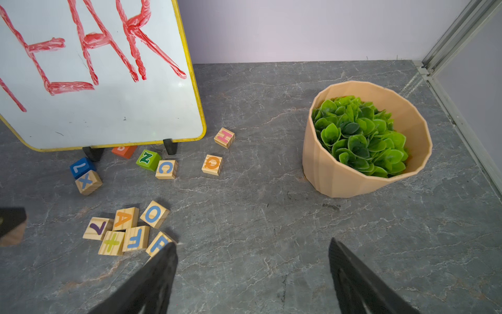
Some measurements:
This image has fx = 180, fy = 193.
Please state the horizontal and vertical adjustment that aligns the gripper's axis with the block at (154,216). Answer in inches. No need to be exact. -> 6 inches to the left; 5 inches down
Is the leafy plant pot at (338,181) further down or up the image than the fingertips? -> up
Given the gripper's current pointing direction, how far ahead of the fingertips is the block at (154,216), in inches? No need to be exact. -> 6 inches
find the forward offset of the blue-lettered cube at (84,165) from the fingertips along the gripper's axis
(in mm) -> 215 millimetres
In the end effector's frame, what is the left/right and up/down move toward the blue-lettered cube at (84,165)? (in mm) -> 311 millimetres to the left; 75 millimetres down
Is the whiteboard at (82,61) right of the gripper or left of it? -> left
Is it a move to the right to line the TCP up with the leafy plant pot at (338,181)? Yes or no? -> yes
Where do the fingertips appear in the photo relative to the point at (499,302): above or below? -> above
